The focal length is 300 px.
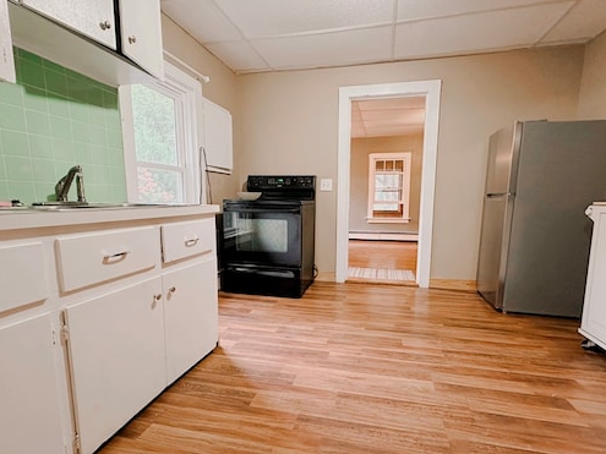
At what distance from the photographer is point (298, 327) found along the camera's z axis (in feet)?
6.76

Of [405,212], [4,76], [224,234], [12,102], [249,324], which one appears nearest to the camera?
[4,76]

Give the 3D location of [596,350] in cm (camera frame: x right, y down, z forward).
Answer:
(174, 74, 172)

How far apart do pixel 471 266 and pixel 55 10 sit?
330 centimetres

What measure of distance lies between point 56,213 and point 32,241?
0.09 meters

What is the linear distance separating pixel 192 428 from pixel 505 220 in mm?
2418

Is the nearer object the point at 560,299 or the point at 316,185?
the point at 560,299

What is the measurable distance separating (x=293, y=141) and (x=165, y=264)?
2273 mm

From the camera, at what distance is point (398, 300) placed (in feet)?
8.69

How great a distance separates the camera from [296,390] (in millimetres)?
1354

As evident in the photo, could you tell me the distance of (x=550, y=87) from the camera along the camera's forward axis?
266 cm

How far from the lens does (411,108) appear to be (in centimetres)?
442

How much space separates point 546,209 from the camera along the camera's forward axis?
7.18 ft

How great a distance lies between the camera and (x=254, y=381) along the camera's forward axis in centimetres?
143

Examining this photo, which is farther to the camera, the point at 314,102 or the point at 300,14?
the point at 314,102

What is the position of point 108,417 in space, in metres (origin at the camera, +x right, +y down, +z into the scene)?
(-0.66, 0.65, 1.01)

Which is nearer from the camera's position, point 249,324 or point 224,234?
point 249,324

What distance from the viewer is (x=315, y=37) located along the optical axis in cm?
253

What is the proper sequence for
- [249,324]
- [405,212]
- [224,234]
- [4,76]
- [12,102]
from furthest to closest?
[405,212] → [224,234] → [249,324] → [12,102] → [4,76]

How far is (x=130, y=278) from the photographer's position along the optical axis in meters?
1.11

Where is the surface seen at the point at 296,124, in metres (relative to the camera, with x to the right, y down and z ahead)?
(-0.06, -1.06, 3.23)

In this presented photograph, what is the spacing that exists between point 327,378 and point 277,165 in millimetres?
2353

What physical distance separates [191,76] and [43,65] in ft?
4.09
